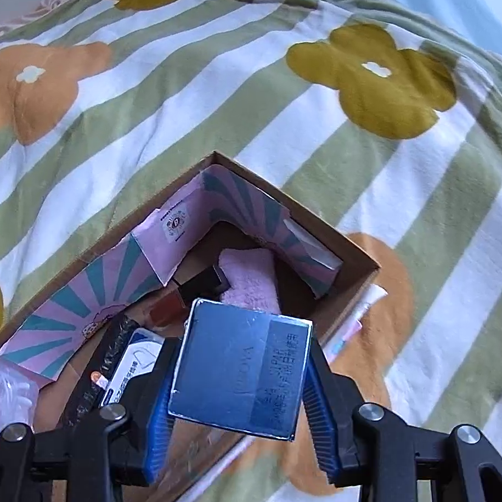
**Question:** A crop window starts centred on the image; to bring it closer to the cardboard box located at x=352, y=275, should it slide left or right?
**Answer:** right

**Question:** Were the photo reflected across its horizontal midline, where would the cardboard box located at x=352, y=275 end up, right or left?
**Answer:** right

